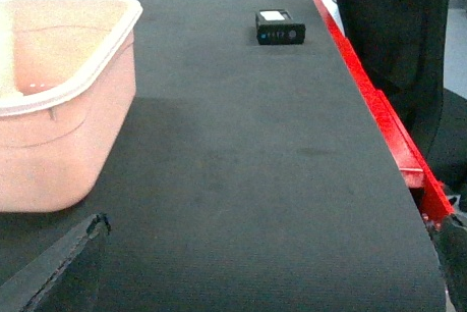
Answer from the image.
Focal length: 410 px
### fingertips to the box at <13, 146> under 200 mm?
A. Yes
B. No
B

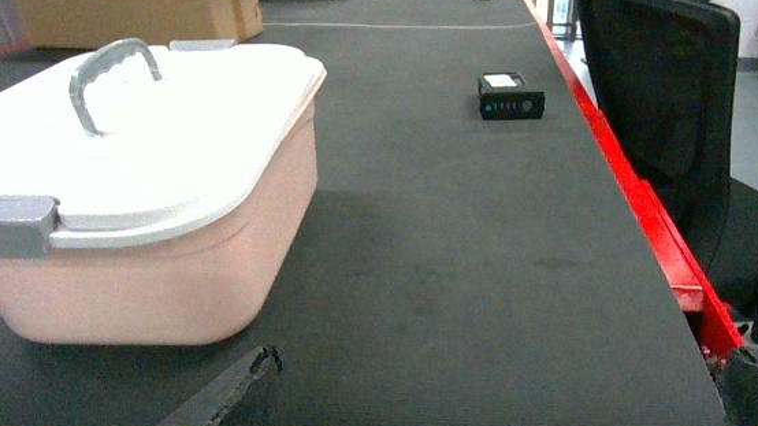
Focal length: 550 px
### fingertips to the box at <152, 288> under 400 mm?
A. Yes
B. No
A

